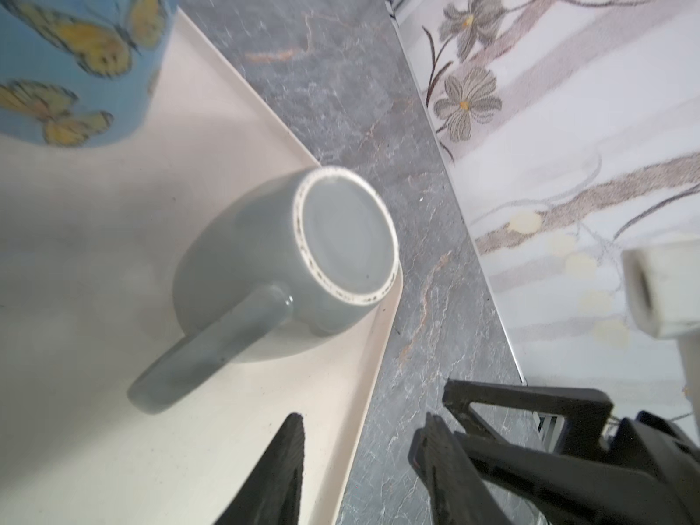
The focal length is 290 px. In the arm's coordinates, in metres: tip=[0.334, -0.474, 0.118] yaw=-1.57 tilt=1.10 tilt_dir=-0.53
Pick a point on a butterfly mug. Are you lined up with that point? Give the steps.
Butterfly mug: pixel (49, 70)
Where the gripper would land if lowered vertically: (236, 414)
Error right in the image ≈ -0.105 m
Error up in the image ≈ 0.107 m
Image right, in the arm's axes = (cos(yaw), sin(yaw)) = (cos(-1.57), sin(-1.57)) = (0.001, -1.000)
Image up, in the arm's axes = (-sin(yaw), cos(yaw)) = (1.000, 0.001)
Move = error right × image right + error up × image up = -0.105 × (0.001, -1.000) + 0.107 × (1.000, 0.001) = (0.107, 0.105) m
New position = tip + move = (0.334, -0.474) + (0.107, 0.105) = (0.441, -0.369) m
Length of the move = √(0.107² + 0.105²) = 0.150 m
Lined up (within 0.02 m)? 0.150 ≥ 0.02, so no
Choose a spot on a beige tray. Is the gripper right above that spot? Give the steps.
Beige tray: pixel (66, 232)
Where the gripper would land if lowered vertically: (236, 414)
Error right in the image ≈ -0.088 m
Error up in the image ≈ 0.071 m
Image right, in the arm's axes = (cos(yaw), sin(yaw)) = (cos(-1.57), sin(-1.57)) = (0.001, -1.000)
Image up, in the arm's axes = (-sin(yaw), cos(yaw)) = (1.000, 0.001)
Move = error right × image right + error up × image up = -0.088 × (0.001, -1.000) + 0.071 × (1.000, 0.001) = (0.071, 0.088) m
New position = tip + move = (0.334, -0.474) + (0.071, 0.088) = (0.405, -0.386) m
Length of the move = √(0.071² + 0.088²) = 0.113 m
Lined up (within 0.02 m)? 0.113 ≥ 0.02, so no
